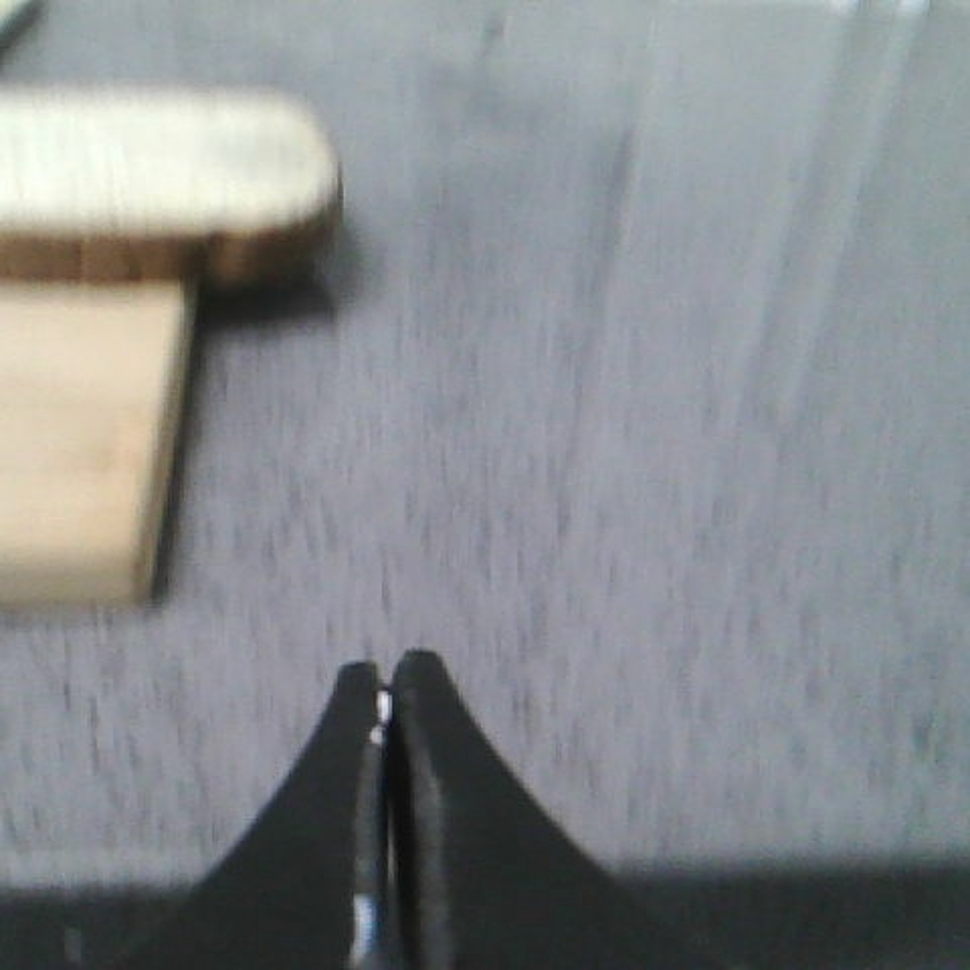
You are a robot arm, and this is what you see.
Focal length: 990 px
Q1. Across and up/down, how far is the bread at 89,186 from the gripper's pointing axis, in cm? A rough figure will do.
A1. Left by 9 cm, then up by 4 cm

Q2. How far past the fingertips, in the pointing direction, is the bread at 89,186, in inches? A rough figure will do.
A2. Roughly 8 in

